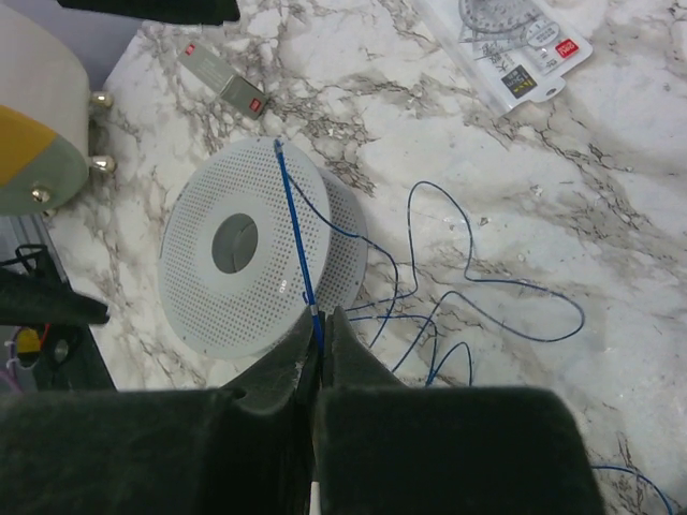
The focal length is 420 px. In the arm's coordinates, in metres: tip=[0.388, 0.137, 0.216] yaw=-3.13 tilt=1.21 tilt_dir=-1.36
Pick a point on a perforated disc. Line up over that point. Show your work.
Perforated disc: pixel (232, 300)
Spot straight below the gripper: (464, 350)
Gap right in the image ≈ -0.175 m
Gap up in the image ≈ 0.046 m
Image right, in the arm's axes = (cos(yaw), sin(yaw)) = (cos(-3.13), sin(-3.13)) = (-1.000, -0.012)
Image up, in the arm's axes = (-sin(yaw), cos(yaw)) = (0.012, -1.000)
Move = gap right × image right + gap up × image up = -0.175 × (-1.000, -0.012) + 0.046 × (0.012, -1.000) = (0.176, -0.044) m
Goal = tip + move = (0.388, 0.137) + (0.176, -0.044) = (0.564, 0.093) m
Length of the move = √(0.176² + (-0.044)²) = 0.181 m
Already lined up (within 0.02 m)? 0.181 ≥ 0.02, so no
